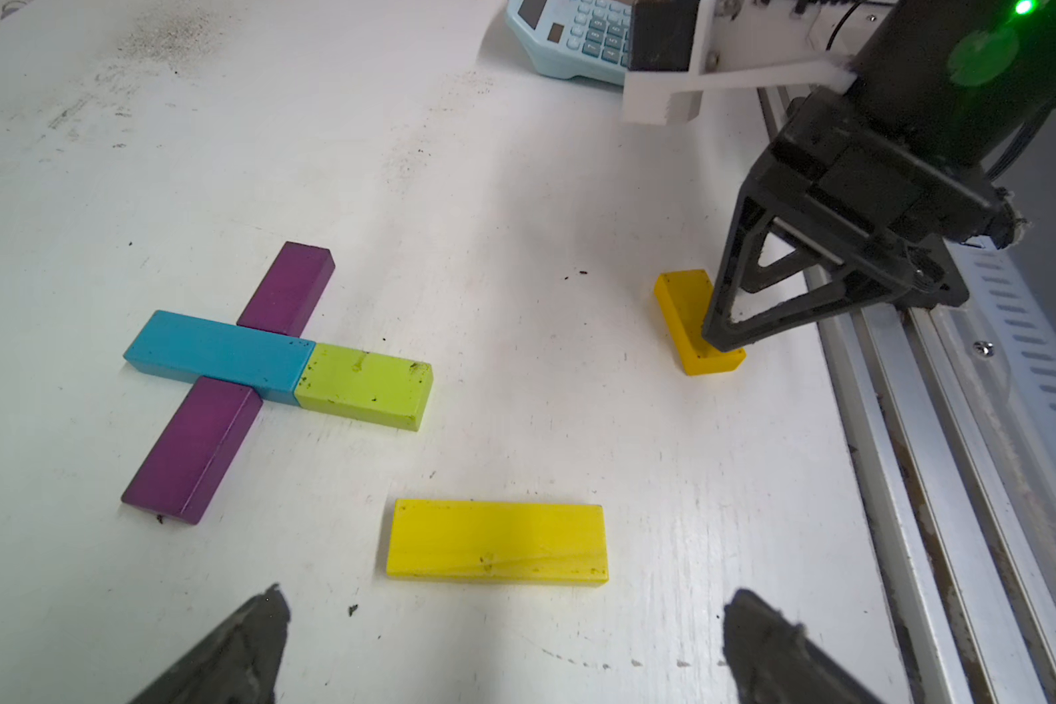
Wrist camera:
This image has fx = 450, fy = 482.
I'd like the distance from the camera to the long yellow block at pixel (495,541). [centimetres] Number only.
19
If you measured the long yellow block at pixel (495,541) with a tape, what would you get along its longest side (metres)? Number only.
0.09
